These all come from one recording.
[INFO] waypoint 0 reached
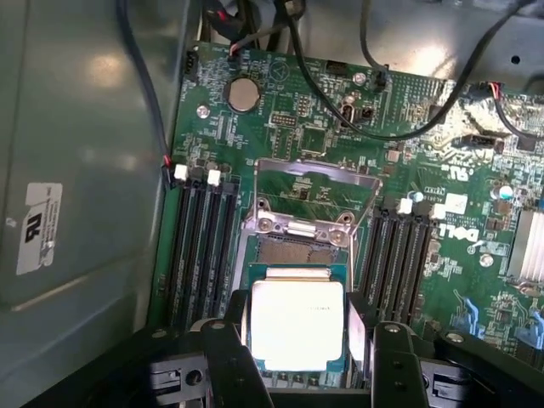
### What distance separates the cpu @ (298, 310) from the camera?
The depth is 14.0 cm.

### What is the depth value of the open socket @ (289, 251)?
21.5 cm, roughly.

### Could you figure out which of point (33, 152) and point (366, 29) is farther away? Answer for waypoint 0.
It would be point (366, 29).

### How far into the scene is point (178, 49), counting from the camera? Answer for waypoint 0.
Maybe 20.8 cm.

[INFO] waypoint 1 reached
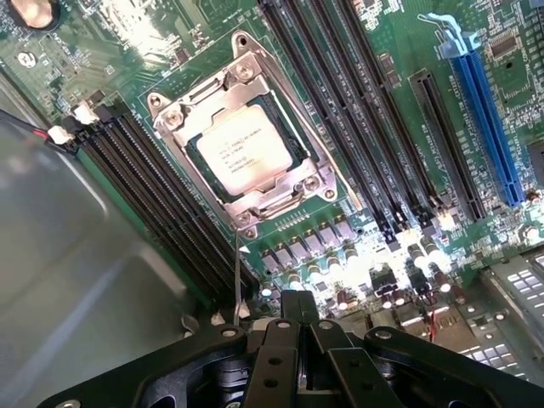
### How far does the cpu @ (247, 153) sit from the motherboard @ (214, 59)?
Approximately 5.1 cm.

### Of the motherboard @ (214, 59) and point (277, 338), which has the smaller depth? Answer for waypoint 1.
Point (277, 338) is in front.

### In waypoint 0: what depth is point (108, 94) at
Approximately 14.0 cm.

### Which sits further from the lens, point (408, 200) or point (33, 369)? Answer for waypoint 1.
My answer is point (408, 200).

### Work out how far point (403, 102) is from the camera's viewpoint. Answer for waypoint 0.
21.2 cm from the camera.

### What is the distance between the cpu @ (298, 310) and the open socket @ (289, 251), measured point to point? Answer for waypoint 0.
I'd say 7.6 cm.

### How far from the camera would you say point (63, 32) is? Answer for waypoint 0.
Depth: 10.6 cm.

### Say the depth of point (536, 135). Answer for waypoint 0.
20.9 cm or so.

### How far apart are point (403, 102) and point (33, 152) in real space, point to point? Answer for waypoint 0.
It's about 19.8 cm.

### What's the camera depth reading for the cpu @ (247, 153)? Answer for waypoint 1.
Close to 18.4 cm.

